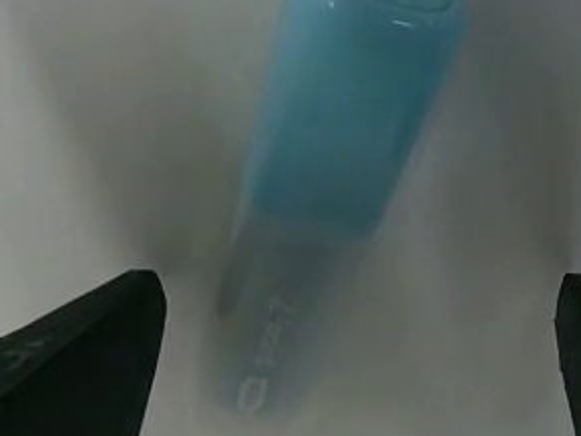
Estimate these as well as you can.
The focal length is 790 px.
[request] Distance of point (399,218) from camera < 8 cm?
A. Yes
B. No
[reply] B.
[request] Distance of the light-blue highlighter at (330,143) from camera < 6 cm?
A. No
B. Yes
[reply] A.
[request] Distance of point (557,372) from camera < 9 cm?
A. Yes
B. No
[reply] B.
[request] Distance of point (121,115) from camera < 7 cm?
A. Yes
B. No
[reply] B.
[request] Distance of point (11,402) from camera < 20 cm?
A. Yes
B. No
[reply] A.
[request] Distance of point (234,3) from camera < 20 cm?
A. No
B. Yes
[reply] B.
